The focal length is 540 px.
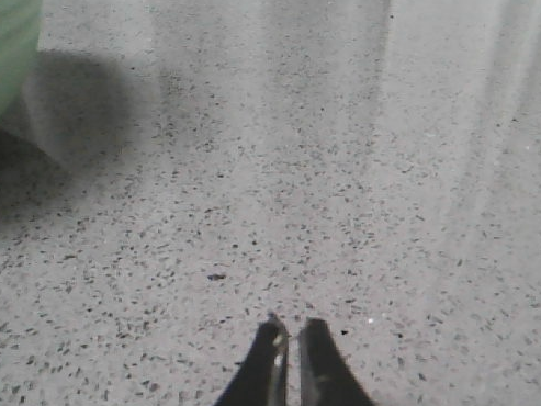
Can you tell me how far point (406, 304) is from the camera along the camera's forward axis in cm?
18.0

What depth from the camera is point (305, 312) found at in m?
0.18

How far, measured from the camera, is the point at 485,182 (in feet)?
0.79

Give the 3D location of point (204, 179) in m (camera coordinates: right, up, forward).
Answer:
(-0.029, 0.011, 0.242)

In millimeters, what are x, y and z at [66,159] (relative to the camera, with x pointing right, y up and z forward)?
(-94, 20, 253)

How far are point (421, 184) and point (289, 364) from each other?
0.17 meters

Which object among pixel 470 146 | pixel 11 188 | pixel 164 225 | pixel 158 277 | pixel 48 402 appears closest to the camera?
pixel 48 402

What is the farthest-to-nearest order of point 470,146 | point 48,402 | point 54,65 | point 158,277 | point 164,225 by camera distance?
point 54,65, point 470,146, point 164,225, point 158,277, point 48,402

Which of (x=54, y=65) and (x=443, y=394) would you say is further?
(x=54, y=65)

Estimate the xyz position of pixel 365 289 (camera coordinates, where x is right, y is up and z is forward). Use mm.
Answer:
(33, -30, 186)

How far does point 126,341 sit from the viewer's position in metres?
0.17

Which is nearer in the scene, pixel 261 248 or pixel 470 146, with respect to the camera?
pixel 261 248

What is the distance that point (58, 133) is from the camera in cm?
27.4

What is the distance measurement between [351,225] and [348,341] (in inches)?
2.34

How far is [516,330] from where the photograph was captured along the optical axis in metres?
0.17

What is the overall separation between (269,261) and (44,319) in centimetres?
7.7

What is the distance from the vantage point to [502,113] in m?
0.30

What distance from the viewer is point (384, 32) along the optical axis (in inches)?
15.95

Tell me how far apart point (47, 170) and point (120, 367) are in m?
0.12

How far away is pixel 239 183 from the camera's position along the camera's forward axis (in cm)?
23.9

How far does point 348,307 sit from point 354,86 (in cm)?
18.3

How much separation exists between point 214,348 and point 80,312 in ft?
0.15

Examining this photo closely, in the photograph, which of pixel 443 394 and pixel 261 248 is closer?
pixel 443 394
